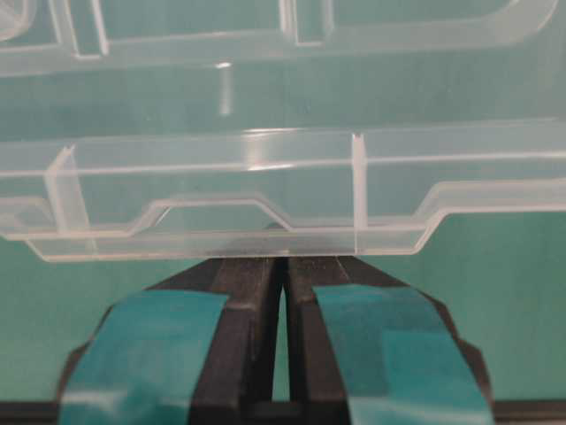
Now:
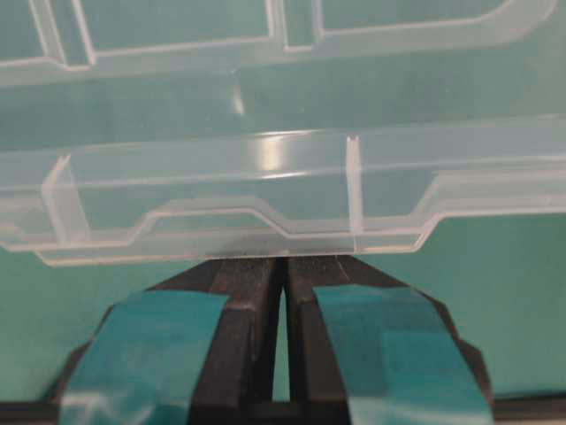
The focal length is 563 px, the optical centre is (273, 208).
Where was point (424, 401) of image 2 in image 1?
on the gripper
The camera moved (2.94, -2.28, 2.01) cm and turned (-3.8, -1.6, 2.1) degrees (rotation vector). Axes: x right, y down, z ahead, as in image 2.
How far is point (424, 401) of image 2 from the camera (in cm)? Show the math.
Same point in image 1: it moves with the camera, so can't triangulate
Depth by eye ≈ 6.4 cm
